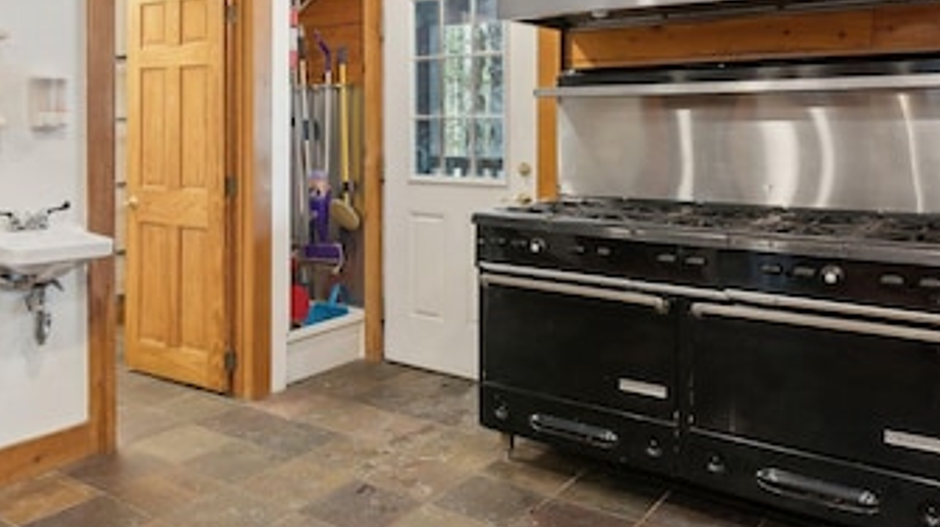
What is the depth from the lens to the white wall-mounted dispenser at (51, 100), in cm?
314.1
